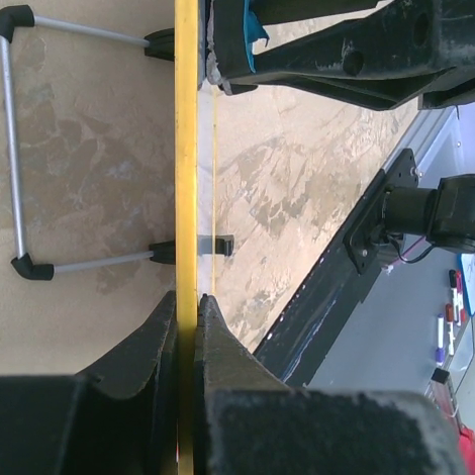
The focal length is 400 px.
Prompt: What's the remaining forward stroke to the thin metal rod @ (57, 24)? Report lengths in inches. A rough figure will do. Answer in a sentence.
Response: The gripper's remaining advance to be level with the thin metal rod @ (57, 24) is 7 inches.

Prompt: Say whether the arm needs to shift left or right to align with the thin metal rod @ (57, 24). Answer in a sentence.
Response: To line up with the thin metal rod @ (57, 24), the gripper must shift left.

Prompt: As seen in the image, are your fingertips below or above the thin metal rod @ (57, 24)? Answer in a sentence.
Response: The fingertips appear below the thin metal rod @ (57, 24) in the image.

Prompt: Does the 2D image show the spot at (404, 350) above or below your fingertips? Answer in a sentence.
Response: In the 2D image, the spot at (404, 350) is below the fingertips.

